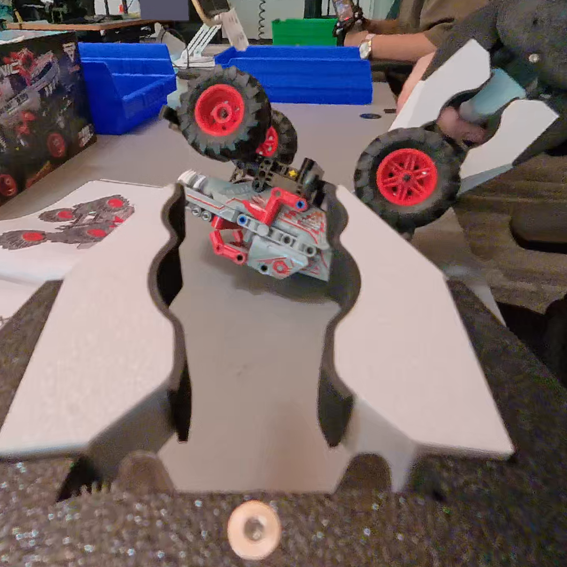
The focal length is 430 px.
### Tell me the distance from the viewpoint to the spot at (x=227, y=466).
That's 199 millimeters.

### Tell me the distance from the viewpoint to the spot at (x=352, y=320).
That's 87 millimeters.

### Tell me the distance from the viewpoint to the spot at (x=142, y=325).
That's 83 millimeters.

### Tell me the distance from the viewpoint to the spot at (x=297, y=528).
That's 54 millimeters.

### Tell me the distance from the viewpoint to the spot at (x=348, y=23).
That's 1102 millimeters.

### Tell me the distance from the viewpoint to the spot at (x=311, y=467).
That's 200 millimeters.

